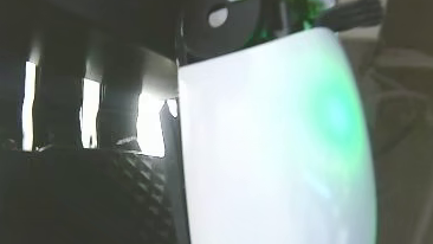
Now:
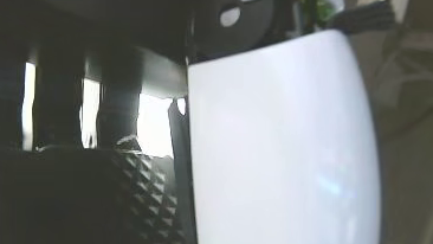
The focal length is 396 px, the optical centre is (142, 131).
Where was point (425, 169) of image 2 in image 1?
[406, 188]
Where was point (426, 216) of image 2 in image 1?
[409, 235]
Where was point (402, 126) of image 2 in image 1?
[382, 144]
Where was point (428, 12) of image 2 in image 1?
[403, 30]
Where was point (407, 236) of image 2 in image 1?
out of view
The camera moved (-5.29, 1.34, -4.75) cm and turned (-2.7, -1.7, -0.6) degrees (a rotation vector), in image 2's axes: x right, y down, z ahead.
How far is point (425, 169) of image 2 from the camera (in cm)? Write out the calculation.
In image 1: (406, 188)
Lens distortion: too large to triangulate
Depth by eye ≈ 187.6 cm
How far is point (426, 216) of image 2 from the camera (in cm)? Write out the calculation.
In image 1: (409, 235)
Lens distortion: too large to triangulate
Depth by eye ≈ 189.7 cm
